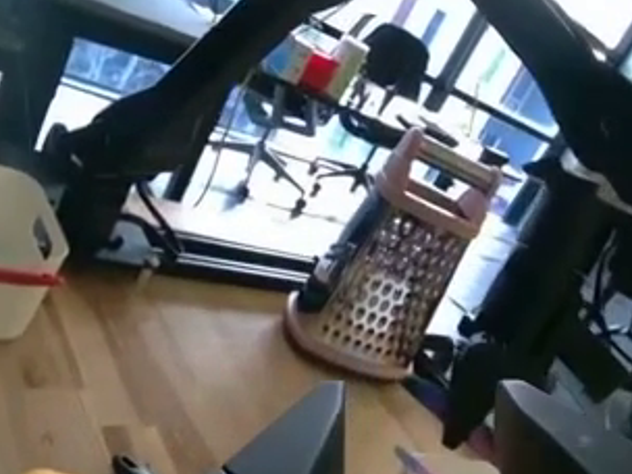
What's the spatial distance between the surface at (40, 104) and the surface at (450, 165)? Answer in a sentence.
That's roughly 66.8 cm.
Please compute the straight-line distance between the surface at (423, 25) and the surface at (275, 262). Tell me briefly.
Straight line: 284.2 cm.
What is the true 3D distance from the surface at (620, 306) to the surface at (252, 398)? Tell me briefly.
Roughly 32.7 cm in a straight line.
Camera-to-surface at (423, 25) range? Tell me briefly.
Looks like 340.9 cm.
